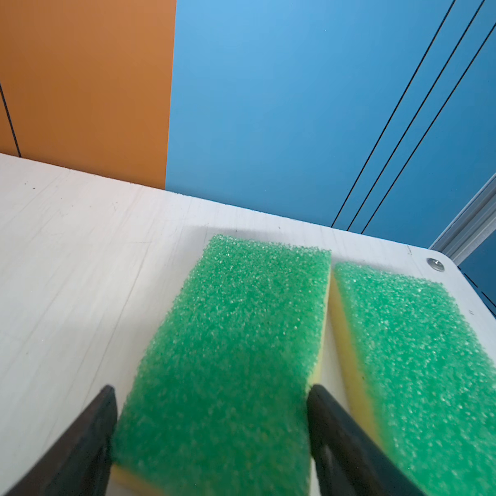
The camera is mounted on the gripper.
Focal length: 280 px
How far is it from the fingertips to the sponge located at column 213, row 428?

Close to 12 millimeters.

